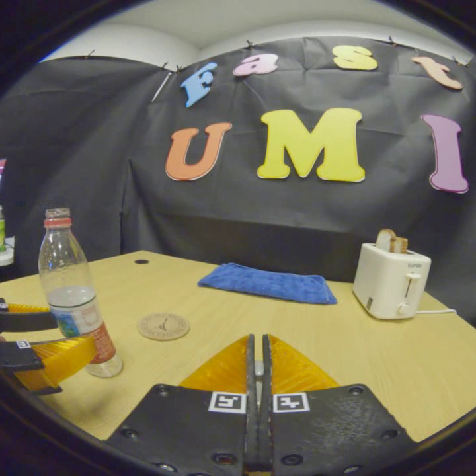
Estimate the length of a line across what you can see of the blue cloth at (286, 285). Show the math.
True span ≈ 34.8 cm
Edge pixels: (208, 274), (330, 292)
Span in pixels = √((330 − 208)² + (292 − 274)²) = 123 px
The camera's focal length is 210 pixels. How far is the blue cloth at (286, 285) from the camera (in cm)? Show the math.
Depth = focal length × true span ÷ span in pixels = 210 × 34.8 ÷ 123 = 59.4 cm
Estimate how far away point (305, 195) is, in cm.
63.7
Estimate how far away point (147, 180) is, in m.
0.86
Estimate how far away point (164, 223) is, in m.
0.84
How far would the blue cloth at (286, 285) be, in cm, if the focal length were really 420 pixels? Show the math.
Depth = focal length × true span ÷ span in pixels = 420 × 34.8 ÷ 123 = 118.8 cm
